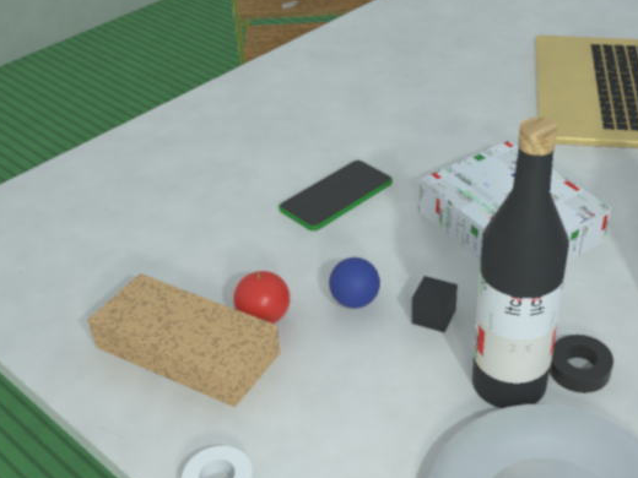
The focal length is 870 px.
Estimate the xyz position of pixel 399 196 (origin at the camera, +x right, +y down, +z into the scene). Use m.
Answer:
(0.104, -0.055, 1.123)

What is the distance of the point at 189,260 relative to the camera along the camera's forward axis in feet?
3.441

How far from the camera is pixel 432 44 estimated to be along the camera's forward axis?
4.756 ft

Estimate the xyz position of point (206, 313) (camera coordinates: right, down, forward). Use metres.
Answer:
(-0.116, 0.077, 0.914)

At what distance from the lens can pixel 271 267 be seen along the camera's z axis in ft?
3.376

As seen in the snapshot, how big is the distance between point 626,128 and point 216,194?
1.891ft

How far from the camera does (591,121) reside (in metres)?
1.215

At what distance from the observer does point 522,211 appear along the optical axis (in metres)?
0.713

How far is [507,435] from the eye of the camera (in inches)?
31.51

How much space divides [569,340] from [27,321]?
23.11 inches

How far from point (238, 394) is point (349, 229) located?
29.1 cm

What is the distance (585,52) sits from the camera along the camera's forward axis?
4.523 feet

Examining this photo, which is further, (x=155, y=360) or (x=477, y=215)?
(x=477, y=215)

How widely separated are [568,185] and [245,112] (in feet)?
1.674

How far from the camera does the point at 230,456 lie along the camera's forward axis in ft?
2.622
